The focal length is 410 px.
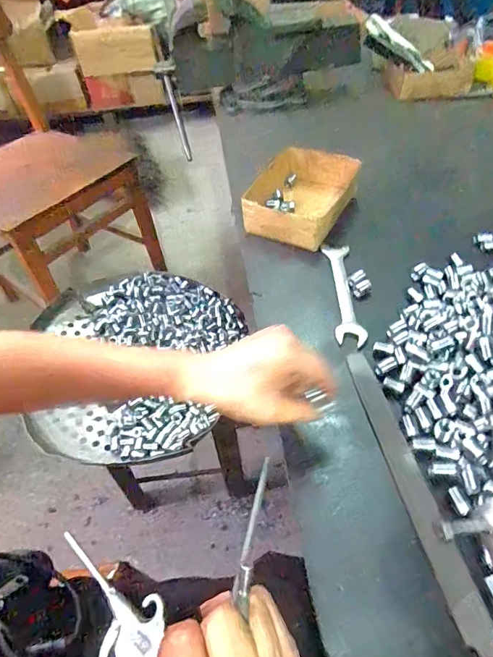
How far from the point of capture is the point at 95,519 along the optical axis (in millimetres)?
905

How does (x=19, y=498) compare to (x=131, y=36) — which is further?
(x=131, y=36)

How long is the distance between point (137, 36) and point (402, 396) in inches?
90.11

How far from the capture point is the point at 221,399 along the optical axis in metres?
0.320

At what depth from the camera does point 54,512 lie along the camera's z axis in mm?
915

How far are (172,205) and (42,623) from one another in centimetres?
156.4

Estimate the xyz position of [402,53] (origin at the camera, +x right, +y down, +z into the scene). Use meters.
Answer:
(0.324, -0.569, 0.853)

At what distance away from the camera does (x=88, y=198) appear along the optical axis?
1027 millimetres

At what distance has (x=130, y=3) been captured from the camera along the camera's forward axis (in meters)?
1.890

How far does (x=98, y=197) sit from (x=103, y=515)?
0.760 m

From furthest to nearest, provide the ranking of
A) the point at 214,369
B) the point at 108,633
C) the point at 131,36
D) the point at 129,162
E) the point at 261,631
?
the point at 131,36
the point at 129,162
the point at 108,633
the point at 214,369
the point at 261,631

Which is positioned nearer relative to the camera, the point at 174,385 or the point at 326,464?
the point at 174,385

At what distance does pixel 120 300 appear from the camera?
78.2 cm

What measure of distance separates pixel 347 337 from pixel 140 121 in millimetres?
2187

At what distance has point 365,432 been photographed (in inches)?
15.18

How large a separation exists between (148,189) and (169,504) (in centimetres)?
128.7

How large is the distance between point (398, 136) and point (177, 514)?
0.976 metres

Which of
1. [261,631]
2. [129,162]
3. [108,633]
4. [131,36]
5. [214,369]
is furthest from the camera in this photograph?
[131,36]

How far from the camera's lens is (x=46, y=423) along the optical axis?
64.4cm

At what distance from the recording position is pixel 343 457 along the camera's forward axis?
37.6 centimetres

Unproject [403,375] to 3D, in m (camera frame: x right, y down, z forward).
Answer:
(0.156, 0.047, 0.411)

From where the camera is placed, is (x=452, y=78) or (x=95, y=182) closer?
(x=452, y=78)

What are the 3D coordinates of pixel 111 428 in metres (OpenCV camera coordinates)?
(-0.203, 0.151, 0.621)
